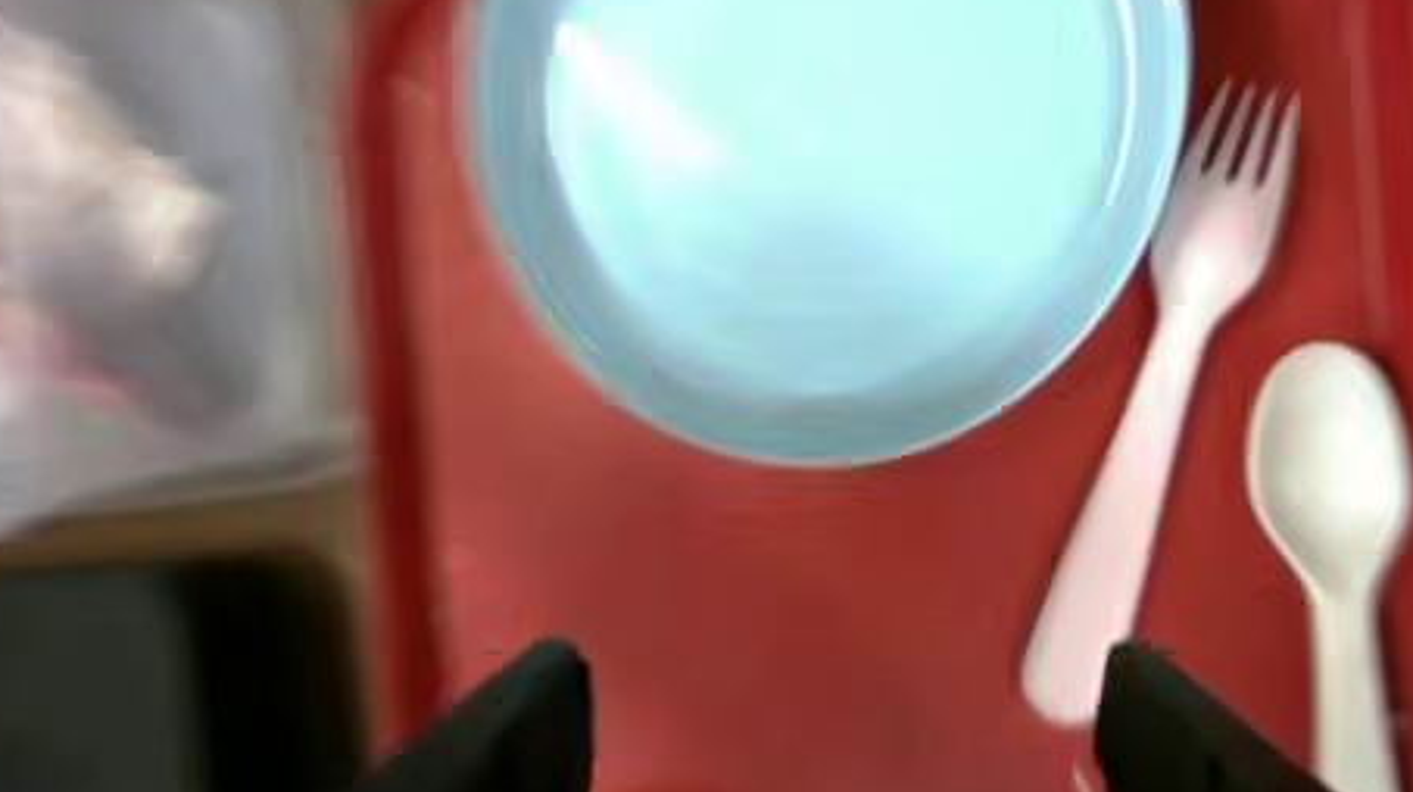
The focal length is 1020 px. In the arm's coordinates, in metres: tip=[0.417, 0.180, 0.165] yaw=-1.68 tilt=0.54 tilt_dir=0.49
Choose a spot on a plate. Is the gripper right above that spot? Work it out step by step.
Plate: pixel (825, 85)
Where the gripper would land: (1060, 463)
Gap right in the picture: about -0.060 m
Gap up in the picture: about 0.096 m
Picture right, in the arm's axes = (cos(yaw), sin(yaw)) = (cos(-1.68), sin(-1.68)) = (-0.109, -0.994)
Picture up, in the arm's axes = (-sin(yaw), cos(yaw)) = (0.994, -0.109)
Move = gap right * picture right + gap up * picture up = -0.060 * (-0.109, -0.994) + 0.096 * (0.994, -0.109) = (0.102, 0.049) m
Goal = tip + move = (0.417, 0.180) + (0.102, 0.049) = (0.519, 0.229) m
Length of the move = sqrt(0.102^2 + 0.049^2) = 0.113 m
Lined up (within 0.02 m)? 0.113 >= 0.02, so no
